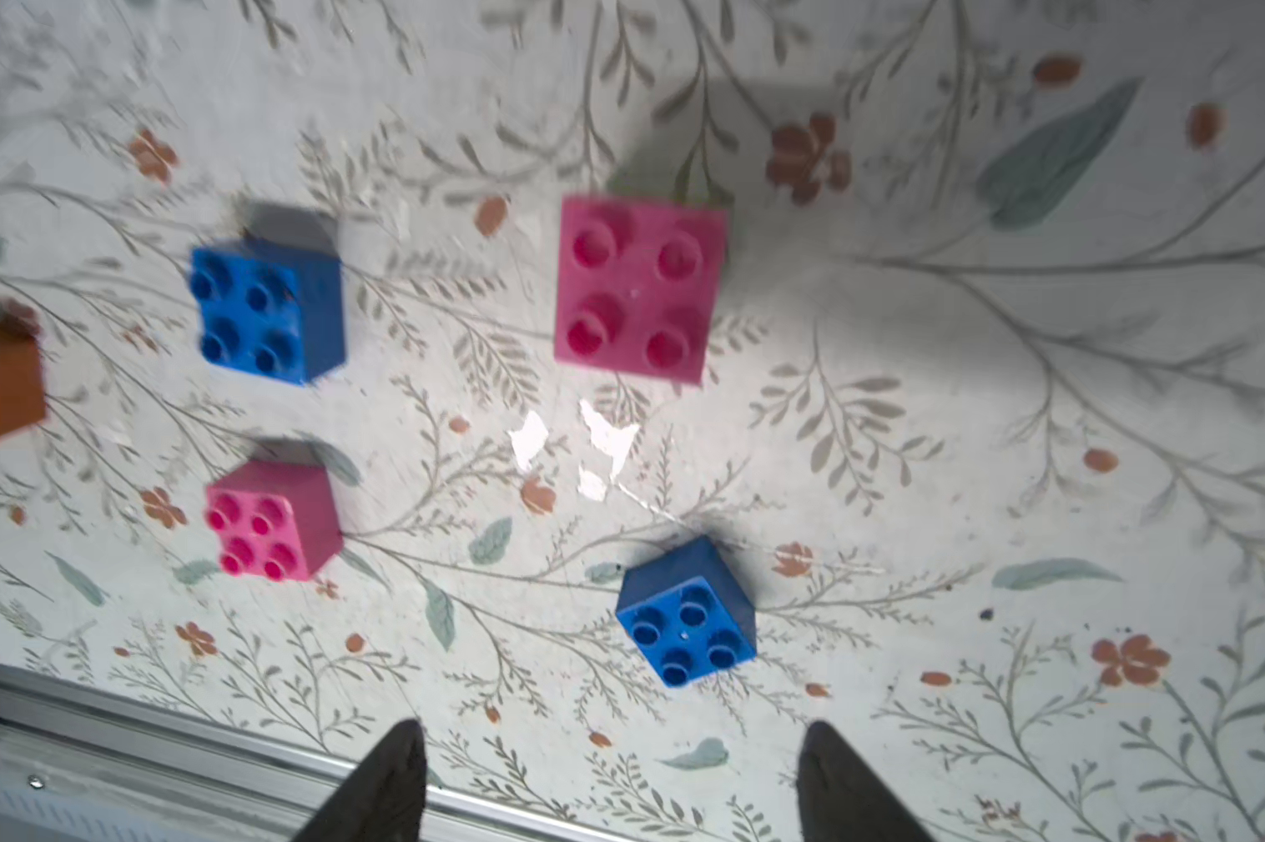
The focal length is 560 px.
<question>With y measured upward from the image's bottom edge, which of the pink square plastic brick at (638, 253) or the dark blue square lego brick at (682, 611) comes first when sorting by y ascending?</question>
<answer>the dark blue square lego brick</answer>
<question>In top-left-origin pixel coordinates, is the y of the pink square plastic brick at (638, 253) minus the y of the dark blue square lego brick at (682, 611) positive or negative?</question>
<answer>negative</answer>
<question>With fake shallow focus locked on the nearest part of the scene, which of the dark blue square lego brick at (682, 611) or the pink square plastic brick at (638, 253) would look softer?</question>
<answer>the dark blue square lego brick</answer>
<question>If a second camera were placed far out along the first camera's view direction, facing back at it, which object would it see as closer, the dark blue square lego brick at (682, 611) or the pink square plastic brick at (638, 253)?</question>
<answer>the dark blue square lego brick</answer>
